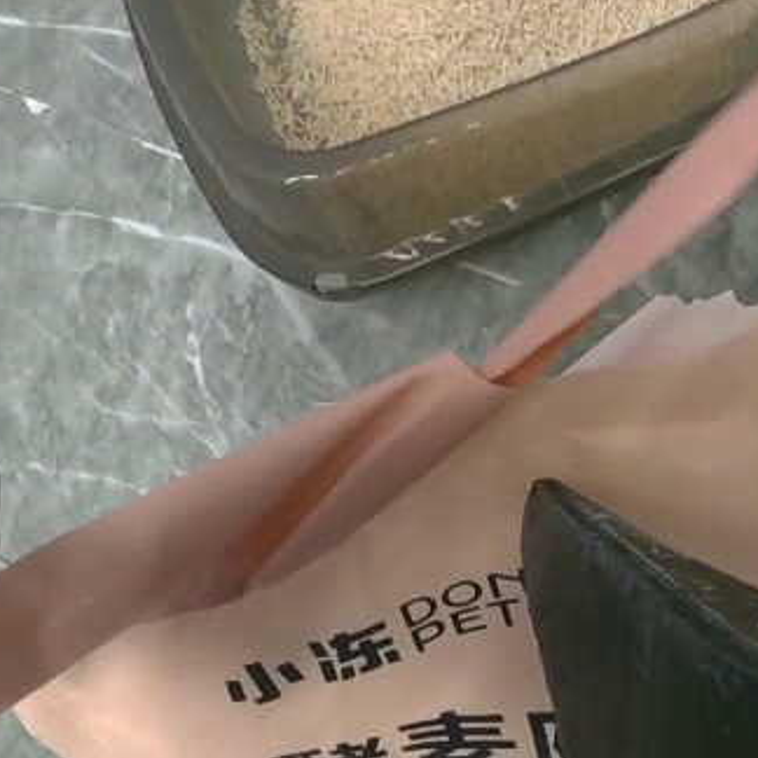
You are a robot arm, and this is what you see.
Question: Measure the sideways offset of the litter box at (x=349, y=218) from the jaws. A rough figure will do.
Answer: 2cm to the right

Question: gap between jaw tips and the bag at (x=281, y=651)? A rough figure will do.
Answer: about 3cm

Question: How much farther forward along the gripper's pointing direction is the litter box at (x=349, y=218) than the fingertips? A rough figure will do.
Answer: about 17cm

